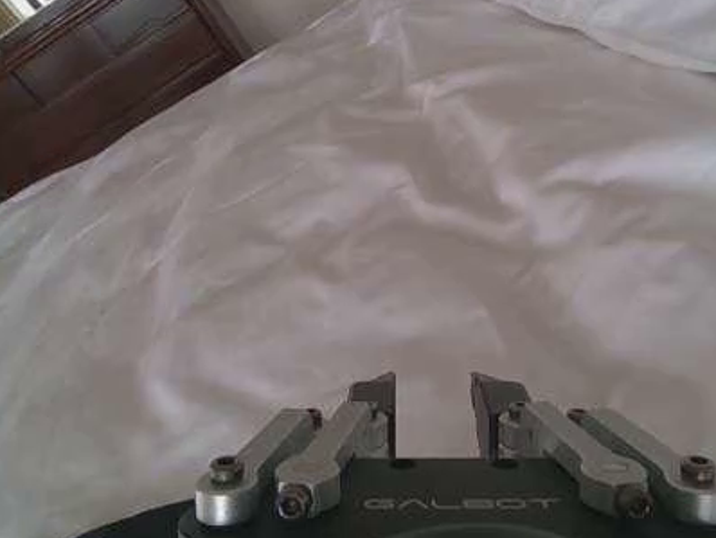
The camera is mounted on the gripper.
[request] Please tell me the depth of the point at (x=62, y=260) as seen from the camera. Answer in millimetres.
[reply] 902 mm
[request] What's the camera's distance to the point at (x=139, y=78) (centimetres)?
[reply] 277.8 cm
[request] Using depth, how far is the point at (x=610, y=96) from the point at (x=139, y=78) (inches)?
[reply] 102.8 in
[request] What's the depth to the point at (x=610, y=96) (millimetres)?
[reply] 463 mm
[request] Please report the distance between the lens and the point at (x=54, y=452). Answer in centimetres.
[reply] 52.1 cm
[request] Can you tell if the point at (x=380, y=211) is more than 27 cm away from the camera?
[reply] yes
